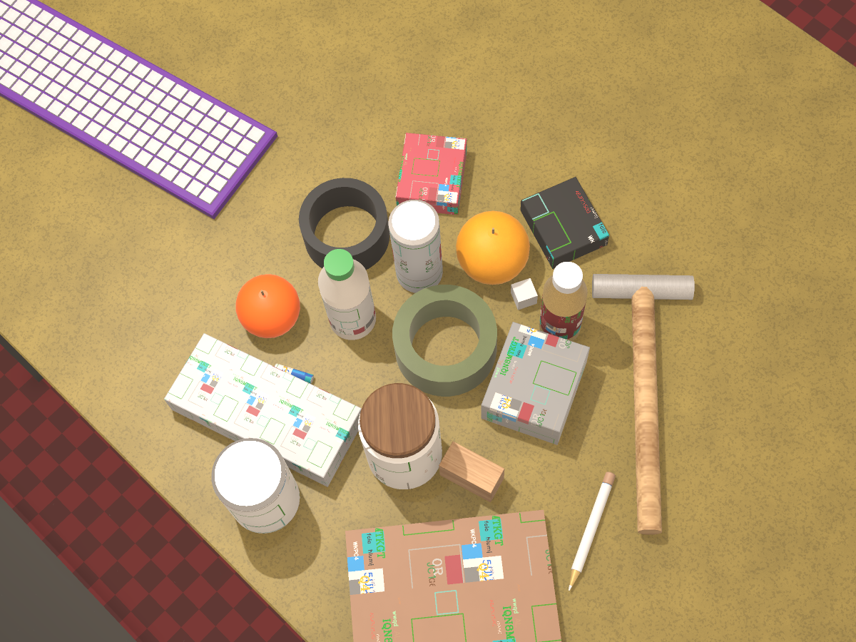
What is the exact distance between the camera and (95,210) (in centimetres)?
147.0

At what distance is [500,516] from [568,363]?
177mm

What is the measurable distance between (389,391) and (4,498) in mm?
1346

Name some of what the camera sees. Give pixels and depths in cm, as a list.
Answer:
- box (432,171): 143.6 cm
- block (523,294): 138.3 cm

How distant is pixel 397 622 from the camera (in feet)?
4.136

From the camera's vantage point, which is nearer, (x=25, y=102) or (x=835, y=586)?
(x=835, y=586)

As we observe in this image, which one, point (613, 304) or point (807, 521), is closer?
point (807, 521)

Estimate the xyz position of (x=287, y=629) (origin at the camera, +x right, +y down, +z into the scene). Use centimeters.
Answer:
(-24.8, 54.6, 221.2)

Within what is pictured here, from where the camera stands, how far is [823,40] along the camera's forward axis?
8.605ft

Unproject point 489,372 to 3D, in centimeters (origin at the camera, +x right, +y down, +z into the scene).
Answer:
(6.8, 5.6, 137.3)

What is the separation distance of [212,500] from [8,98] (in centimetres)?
57.3

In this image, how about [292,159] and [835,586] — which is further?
[292,159]

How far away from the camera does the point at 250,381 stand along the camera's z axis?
1340 millimetres

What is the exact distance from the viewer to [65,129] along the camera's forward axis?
1.497 m

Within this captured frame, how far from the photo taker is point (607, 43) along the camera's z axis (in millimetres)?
1527

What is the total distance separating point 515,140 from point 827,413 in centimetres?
47.2

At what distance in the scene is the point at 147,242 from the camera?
1.451 m

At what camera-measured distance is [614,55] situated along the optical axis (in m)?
1.520
